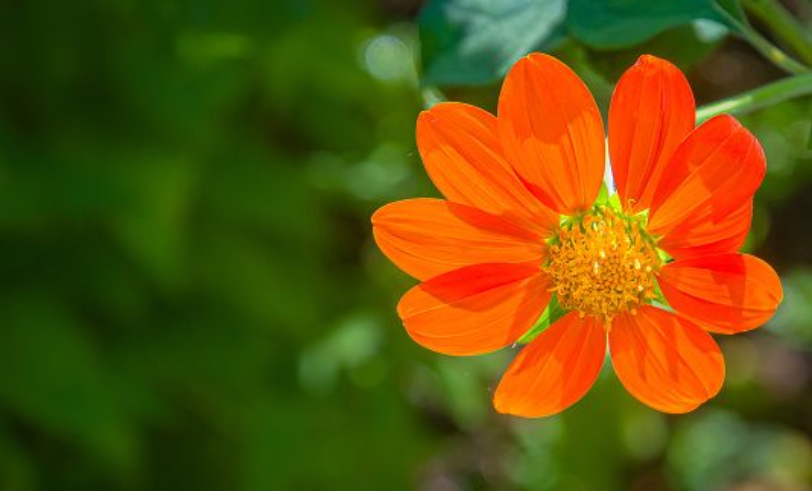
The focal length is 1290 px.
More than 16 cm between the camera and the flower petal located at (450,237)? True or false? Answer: true
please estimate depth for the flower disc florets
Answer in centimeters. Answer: 23.9 cm
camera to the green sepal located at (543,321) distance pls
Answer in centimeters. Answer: 23.5 cm
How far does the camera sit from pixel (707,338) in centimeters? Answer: 21.5 cm
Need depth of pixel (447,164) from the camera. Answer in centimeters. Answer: 22.0 cm
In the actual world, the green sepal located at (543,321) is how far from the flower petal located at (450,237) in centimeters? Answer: 2.6 cm
